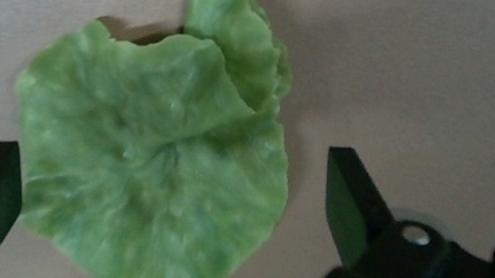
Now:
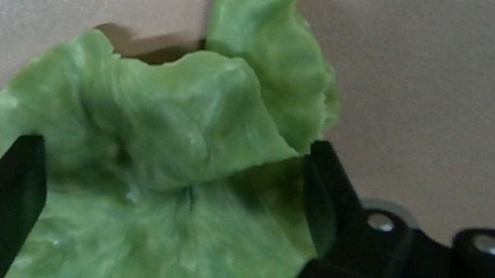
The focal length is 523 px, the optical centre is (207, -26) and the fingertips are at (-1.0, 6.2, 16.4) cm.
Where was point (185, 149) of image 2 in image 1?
[167, 112]
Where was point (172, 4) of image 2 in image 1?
out of view
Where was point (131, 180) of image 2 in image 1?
[126, 140]
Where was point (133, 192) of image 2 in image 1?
[129, 150]
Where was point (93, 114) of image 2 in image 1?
[95, 87]
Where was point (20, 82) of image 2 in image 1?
[37, 65]
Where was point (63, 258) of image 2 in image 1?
[74, 209]
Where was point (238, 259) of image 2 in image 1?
[216, 206]
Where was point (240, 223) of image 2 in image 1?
[214, 169]
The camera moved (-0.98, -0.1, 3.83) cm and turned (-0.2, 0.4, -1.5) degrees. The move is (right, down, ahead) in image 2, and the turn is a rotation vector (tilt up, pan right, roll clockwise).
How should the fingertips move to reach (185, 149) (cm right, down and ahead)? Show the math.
In image 1: (167, 112)
Lens distortion: small
Corrected for the turn = (167, 112) rotated by (0.2, -0.4, 1.5) degrees = (160, 109)
Parallax in y = 109 − 149 = -40 px
Pixels from centre = 109 − (-26) = 135 px
Depth = (focal length × move down − pixels from centre × move ahead) / parallax = (523 × (-0.1) − 135 × 3.83) / (-40) = (-52.3 − 517.05) / (-40) = -569.35 / (-40) = 14.2 cm
Right of the camera = (x − centre x) × depth / focal length = (185 − 207) × 14.2 / 523 = -0.6 cm
Down from the camera = (y − centre y) × depth / focal length = (149 − (-26)) × 14.2 / 523 = 4.8 cm
Offset = (right, down, depth) − fingertips = (-0.6, 4.8, 14.2) − (-1.0, 6.2, 16.4) = (0.4, -1.4, -2.2) cm
Between the fingers? maybe
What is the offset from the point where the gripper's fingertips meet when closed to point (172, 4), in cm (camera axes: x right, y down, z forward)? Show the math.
In image 1: out of view, so can't triangulate
Estimated depth ≈ 15.5 cm
Right of the camera = (x − centre x) × depth / focal length = (172 − 207) × 15.5 / 523 = -1.0 cm
Down from the camera = (y − centre y) × depth / focal length = (4 − (-26)) × 15.5 / 523 = 0.9 cm
Offset = (right, down, depth) − fingertips = (-1.0, 0.9, 15.5) − (-1.0, 6.2, 16.4) = (0.0, -5.3, -0.9) cm
Between the fingers? no
